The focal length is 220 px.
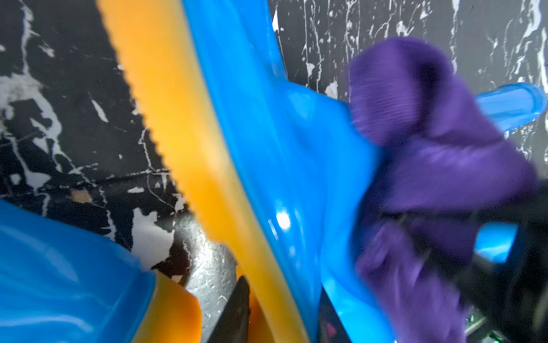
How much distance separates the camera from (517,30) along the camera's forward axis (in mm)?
205

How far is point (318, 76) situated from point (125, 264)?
0.459 ft

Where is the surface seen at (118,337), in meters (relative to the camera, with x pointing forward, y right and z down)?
(0.082, -0.056, 0.056)

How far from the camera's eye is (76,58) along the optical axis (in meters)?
0.10

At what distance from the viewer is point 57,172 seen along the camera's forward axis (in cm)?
10.4

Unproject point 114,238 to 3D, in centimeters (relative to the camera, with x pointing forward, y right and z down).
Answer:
(11.9, -8.4, 3.3)

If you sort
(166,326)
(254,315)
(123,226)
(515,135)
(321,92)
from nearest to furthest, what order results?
(254,315)
(166,326)
(123,226)
(321,92)
(515,135)

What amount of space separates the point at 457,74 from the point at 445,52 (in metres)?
0.03

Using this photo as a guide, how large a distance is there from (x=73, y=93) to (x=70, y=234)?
58mm

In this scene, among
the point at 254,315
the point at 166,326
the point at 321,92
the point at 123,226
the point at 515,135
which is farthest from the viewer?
the point at 515,135

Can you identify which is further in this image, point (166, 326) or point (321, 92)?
point (321, 92)

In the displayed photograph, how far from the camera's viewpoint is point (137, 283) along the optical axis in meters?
0.09

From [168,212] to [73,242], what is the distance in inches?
1.63

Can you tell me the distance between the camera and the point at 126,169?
0.11 metres

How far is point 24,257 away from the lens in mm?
78

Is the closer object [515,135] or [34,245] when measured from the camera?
[34,245]

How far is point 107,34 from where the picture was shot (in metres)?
0.10

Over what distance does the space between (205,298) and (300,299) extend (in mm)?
93

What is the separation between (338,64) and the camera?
0.14 metres

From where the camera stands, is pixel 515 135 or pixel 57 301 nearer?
pixel 57 301

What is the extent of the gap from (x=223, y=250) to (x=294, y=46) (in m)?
0.13

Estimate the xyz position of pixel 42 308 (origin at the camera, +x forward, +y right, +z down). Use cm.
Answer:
(7.7, -7.8, 4.3)

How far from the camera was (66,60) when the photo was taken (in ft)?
0.32
